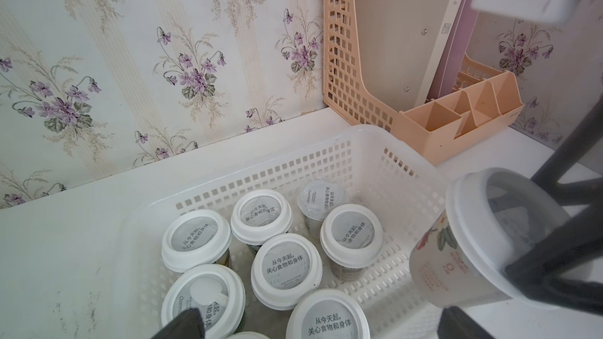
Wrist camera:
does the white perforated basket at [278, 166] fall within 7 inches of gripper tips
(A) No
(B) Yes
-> (A) No
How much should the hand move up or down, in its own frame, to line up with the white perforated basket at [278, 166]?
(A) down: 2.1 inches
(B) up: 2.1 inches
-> (A) down: 2.1 inches
